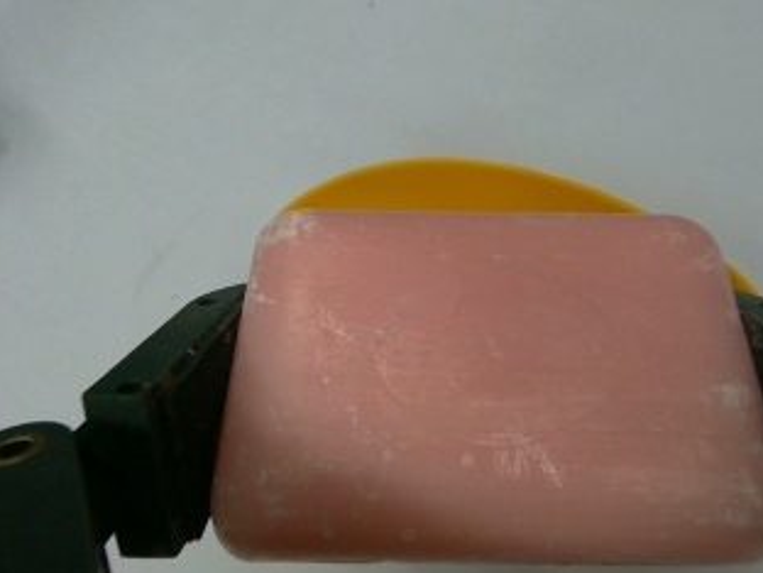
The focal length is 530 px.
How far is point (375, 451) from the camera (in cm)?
6.8
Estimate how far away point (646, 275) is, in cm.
8.0
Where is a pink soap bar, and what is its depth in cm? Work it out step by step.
Pixel: (495, 402)
Edge pixels: (232, 384), (760, 390)
Span in the image = √((760 - 232)² + (390 - 384)²) = 528 px
Actual span ≈ 7.3 cm
Depth = focal length · actual span / span in the image = 530 · 7.3 / 528 = 7.3 cm
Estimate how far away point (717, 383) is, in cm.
7.3
